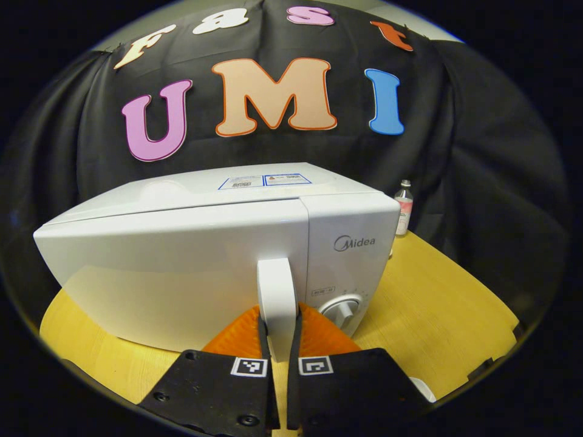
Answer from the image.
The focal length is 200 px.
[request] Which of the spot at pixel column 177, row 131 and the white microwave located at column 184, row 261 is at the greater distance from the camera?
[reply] spot at pixel column 177, row 131
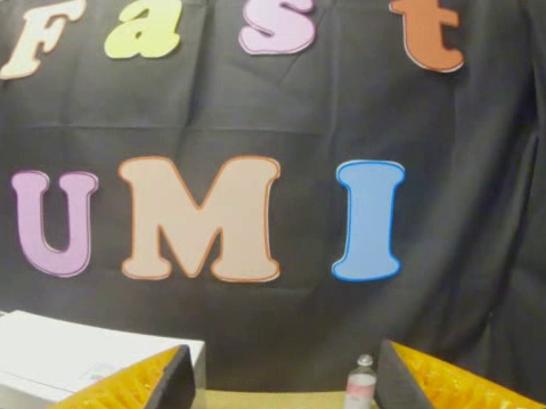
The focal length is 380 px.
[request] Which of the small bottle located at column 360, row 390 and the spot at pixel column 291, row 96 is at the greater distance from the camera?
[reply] spot at pixel column 291, row 96
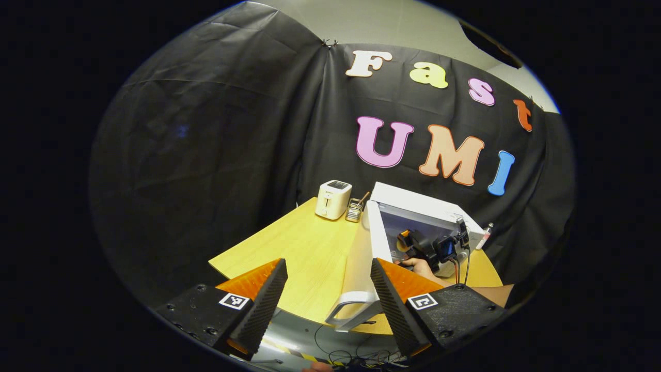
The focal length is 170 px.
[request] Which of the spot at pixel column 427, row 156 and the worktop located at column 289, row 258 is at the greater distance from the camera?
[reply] spot at pixel column 427, row 156
